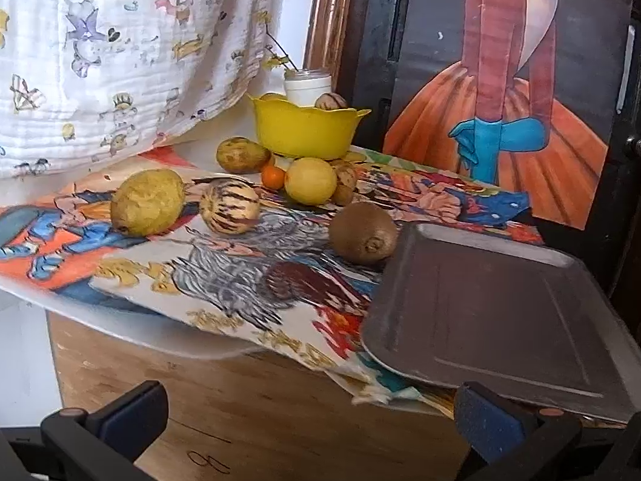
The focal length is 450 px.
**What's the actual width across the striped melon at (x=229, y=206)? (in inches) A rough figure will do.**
2 inches

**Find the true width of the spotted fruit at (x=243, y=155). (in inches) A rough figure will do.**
2 inches

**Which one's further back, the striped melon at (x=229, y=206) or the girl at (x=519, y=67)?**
The girl

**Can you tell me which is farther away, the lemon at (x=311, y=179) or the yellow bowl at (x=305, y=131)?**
The yellow bowl

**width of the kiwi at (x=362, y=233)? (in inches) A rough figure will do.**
2 inches

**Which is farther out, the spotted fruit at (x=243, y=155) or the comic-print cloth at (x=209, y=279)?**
The spotted fruit

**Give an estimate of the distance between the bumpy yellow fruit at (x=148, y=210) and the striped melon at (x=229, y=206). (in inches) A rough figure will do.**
3 inches

